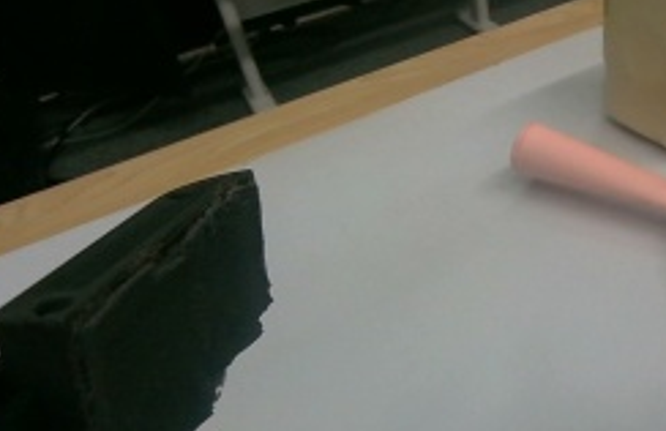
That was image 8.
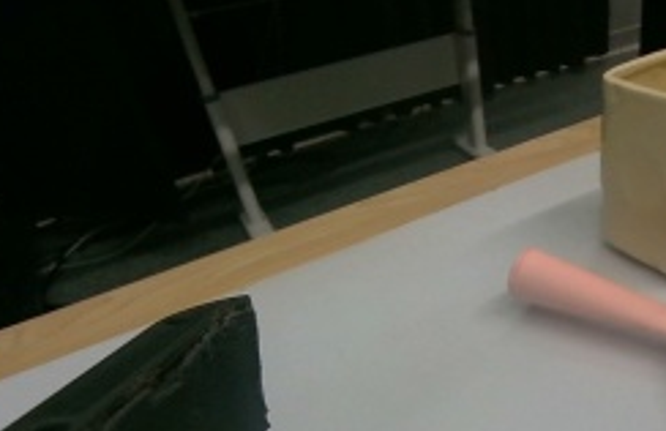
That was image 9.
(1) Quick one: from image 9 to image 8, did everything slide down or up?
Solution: up
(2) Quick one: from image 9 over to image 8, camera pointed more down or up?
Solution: down
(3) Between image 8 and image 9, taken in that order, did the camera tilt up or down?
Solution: up
